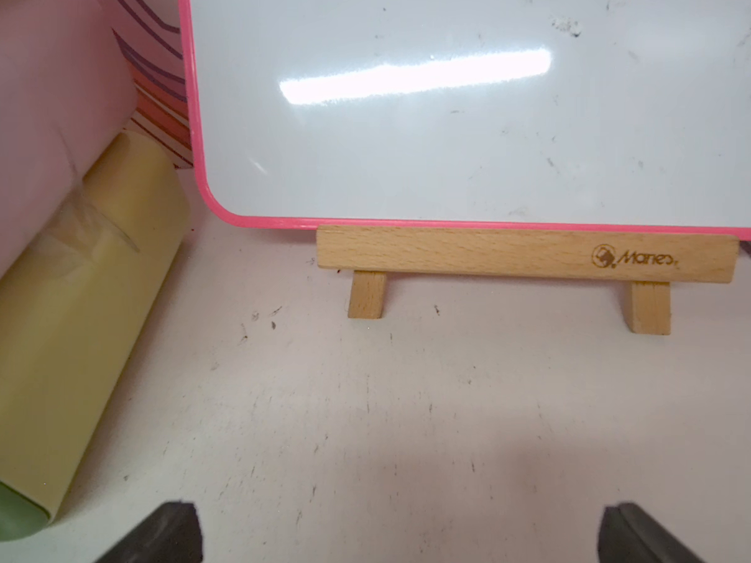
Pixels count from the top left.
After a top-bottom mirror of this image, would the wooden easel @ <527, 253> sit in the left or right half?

right

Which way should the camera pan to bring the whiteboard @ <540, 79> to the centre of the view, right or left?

right

